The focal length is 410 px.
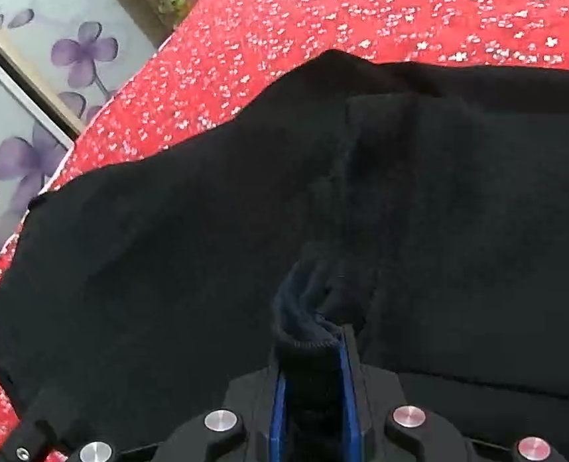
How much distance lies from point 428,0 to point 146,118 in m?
0.336

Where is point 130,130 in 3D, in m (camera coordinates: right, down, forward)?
(-0.185, -0.120, 0.457)

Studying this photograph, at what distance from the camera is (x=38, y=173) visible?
1.393 metres

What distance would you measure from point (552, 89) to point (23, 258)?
0.414m

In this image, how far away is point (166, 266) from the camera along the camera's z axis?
228mm

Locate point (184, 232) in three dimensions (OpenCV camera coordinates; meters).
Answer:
(-0.057, 0.001, 0.231)

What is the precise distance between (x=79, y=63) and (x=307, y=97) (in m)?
1.719

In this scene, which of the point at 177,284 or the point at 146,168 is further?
the point at 146,168

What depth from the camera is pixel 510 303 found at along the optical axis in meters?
0.120

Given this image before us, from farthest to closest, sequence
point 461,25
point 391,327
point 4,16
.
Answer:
point 4,16 > point 461,25 > point 391,327

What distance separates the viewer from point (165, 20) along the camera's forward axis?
5.747ft

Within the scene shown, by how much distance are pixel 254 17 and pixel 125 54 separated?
59.31 inches

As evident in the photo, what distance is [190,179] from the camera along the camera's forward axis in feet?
0.817

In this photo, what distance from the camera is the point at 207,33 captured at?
572mm

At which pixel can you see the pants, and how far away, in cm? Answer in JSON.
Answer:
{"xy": [514, 218], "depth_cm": 13.1}

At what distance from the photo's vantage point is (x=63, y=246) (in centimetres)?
29.2

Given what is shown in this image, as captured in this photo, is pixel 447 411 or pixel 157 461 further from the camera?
pixel 447 411

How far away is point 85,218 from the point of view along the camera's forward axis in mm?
293
